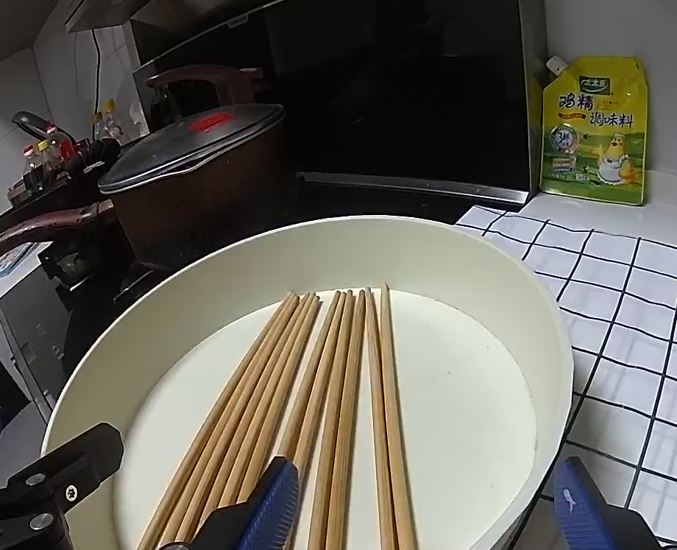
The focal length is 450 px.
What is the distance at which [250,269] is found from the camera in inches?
13.68

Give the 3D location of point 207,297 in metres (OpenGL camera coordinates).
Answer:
(-0.102, -0.015, -0.341)

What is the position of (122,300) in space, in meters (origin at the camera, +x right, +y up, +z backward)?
(-0.203, -0.015, -0.390)

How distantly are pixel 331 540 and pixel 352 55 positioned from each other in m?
0.550

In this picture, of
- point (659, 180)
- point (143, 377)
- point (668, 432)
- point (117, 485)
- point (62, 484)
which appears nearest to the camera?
point (62, 484)

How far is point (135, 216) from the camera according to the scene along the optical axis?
37.4 centimetres

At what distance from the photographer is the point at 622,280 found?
314 mm

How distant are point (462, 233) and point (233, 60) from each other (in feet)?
1.961

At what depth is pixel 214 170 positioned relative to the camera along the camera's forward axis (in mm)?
351

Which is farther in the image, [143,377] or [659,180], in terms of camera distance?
[659,180]

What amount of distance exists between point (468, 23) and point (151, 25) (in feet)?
2.302

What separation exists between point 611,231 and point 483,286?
0.752ft

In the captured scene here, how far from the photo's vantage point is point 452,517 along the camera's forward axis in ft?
0.573

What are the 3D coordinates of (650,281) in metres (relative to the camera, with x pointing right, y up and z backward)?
(0.249, 0.005, -0.304)

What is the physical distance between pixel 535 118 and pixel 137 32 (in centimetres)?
86.3

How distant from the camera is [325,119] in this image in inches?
25.01

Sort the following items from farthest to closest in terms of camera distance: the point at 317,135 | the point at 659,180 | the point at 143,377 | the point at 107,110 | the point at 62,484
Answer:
the point at 107,110 → the point at 317,135 → the point at 659,180 → the point at 143,377 → the point at 62,484

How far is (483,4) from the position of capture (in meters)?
0.403

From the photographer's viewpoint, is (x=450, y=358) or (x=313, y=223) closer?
(x=450, y=358)

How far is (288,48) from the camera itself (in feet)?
1.990

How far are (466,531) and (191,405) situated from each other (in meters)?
0.196

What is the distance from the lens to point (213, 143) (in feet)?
1.130

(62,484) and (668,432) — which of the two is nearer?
(62,484)
